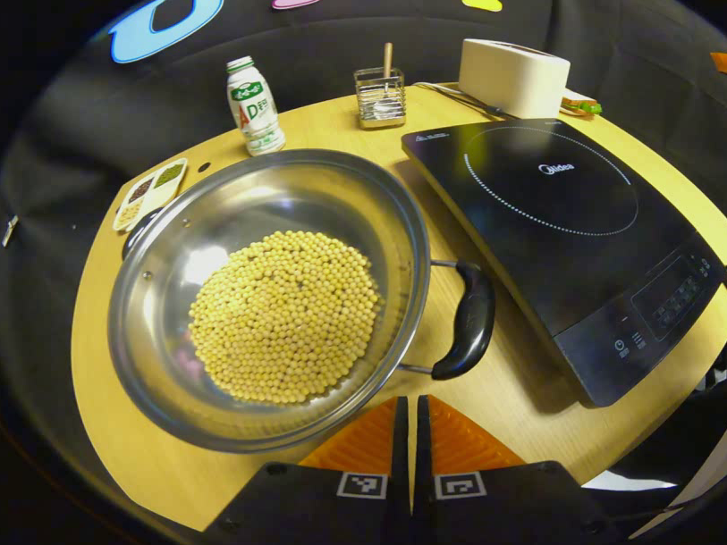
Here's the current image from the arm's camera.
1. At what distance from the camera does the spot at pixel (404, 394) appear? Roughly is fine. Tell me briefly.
Close to 187 mm.
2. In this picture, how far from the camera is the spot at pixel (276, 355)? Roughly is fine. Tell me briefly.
Somewhere near 211 mm.
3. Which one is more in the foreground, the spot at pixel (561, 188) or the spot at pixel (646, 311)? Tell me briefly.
Going with the spot at pixel (646, 311).
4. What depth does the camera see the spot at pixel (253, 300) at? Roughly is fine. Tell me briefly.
About 243 mm.
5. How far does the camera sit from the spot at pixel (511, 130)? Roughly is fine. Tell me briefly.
Around 266 mm.
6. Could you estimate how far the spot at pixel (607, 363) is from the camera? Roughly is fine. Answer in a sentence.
The depth is 126 mm.
